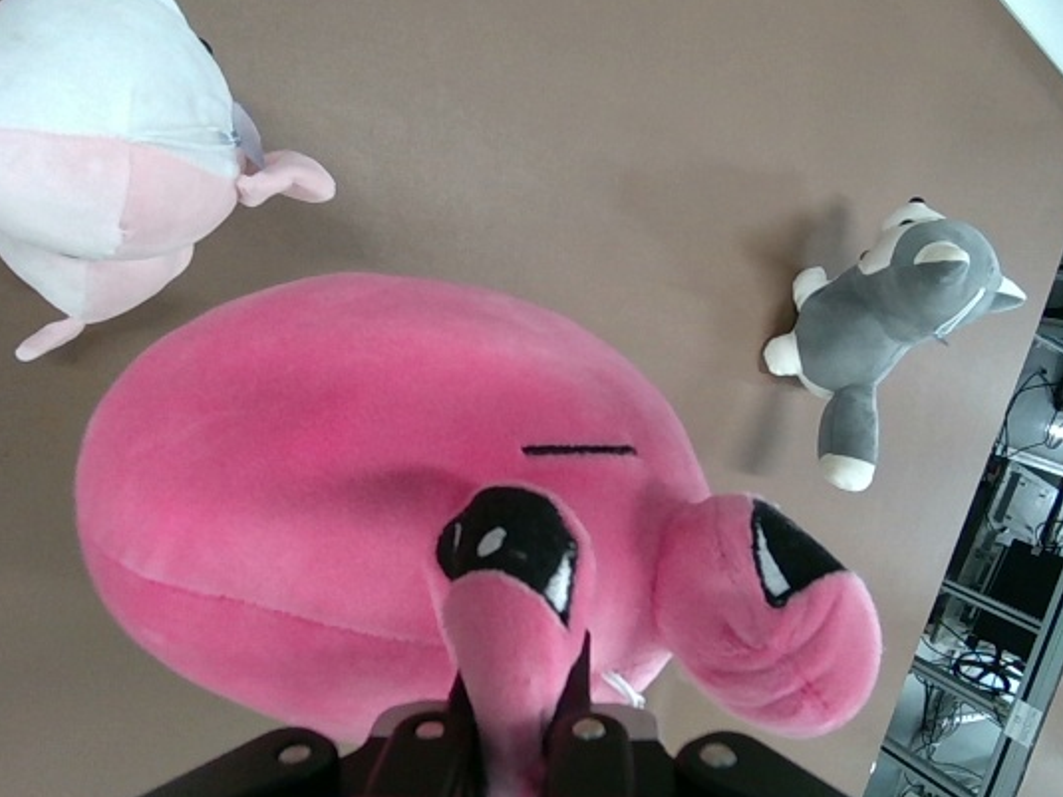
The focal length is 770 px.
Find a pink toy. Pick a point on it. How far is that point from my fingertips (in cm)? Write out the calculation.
Where the fingertips would meet: at (528, 703), depth ≈ 16.4 cm
Pink toy: at (364, 487), depth ≈ 18.1 cm
Ahead = object depth - fingertip depth = 18.1 - 16.4 = 1.7 cm
Right of the fingertips ≈ -3.9 cm
Down from the fingertips ≈ -4.4 cm
Distance = sqrt(ahead^2 + right^2 + down^2) = sqrt(1.7^2 + (-3.9)^2 + (-4.4)^2) = 6.1 cm
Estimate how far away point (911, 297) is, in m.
0.640
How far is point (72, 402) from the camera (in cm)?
41.9
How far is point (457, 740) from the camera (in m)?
0.117
